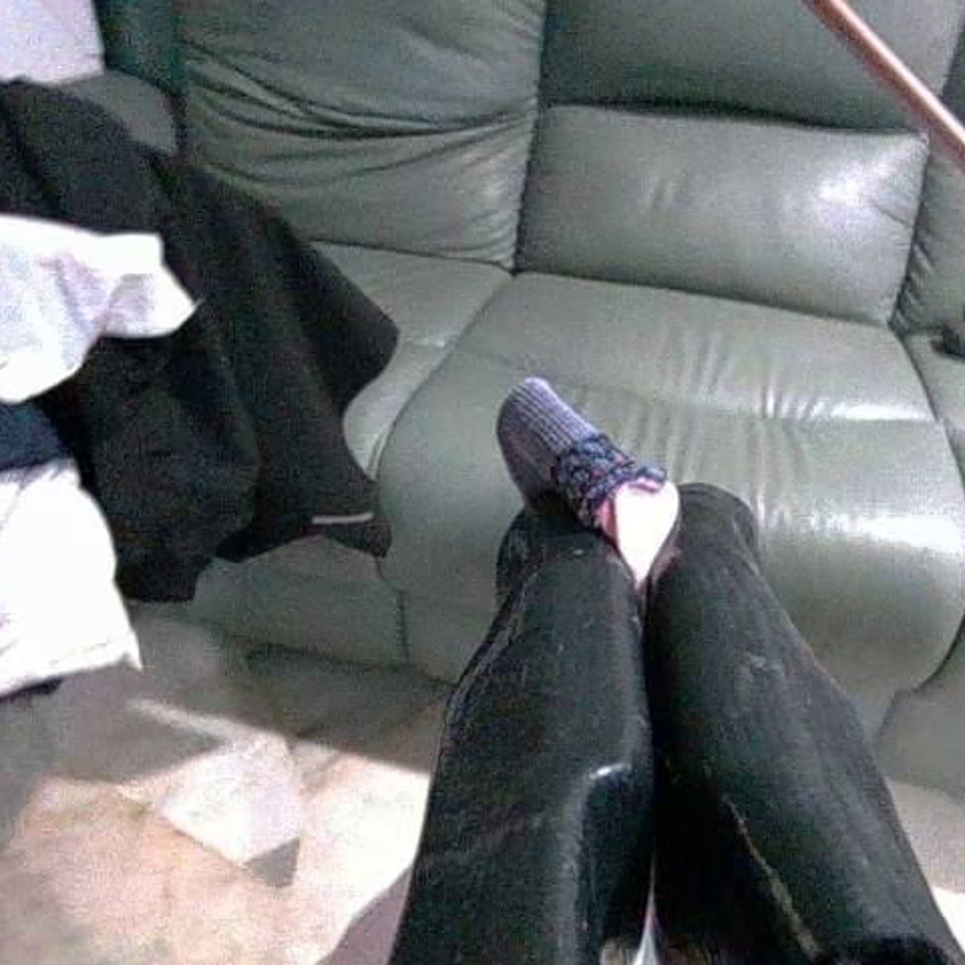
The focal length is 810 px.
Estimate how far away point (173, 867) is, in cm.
81.4
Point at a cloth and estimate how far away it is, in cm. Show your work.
Location: (23, 290)
Edge pixels: (54, 224), (54, 384)
Size in pixels = 384 - 224 = 160 px
Actual size: about 7.7 cm
Distance = focal length * actual size / size in pixels = 810 * 7.7 / 160 = 39.0 cm
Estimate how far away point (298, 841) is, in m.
0.841
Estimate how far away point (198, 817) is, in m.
0.853
